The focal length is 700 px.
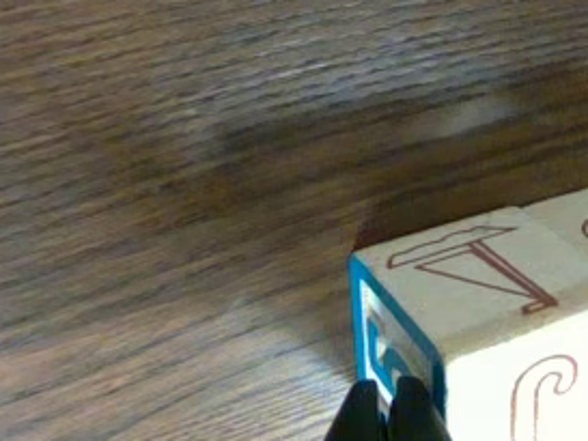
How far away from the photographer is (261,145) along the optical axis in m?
0.100

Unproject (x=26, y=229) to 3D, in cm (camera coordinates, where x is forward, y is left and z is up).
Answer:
(9.5, 3.3, -0.1)

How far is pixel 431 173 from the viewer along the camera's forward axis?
0.363 feet

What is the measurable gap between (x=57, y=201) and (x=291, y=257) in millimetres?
34

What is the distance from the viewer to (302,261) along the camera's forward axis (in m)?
0.110

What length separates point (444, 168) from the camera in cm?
11.1

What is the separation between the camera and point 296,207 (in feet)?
0.346

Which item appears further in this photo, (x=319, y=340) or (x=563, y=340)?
(x=319, y=340)

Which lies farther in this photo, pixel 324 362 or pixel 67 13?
pixel 324 362

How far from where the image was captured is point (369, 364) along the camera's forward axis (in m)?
0.115

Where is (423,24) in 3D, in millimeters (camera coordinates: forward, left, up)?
(100, -19, 29)

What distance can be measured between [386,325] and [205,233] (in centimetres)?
2.9

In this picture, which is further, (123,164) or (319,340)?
(319,340)

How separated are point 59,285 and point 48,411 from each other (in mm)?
20

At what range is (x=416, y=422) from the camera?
0.266ft

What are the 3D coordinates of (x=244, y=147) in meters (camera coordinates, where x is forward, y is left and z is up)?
(0.099, 0.007, 0.010)

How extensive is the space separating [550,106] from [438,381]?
2.06 inches

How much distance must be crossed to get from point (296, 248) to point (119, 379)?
32 millimetres

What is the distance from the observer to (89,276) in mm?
100

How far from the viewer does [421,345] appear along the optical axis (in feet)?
0.303

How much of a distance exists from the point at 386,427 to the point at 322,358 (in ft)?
0.100
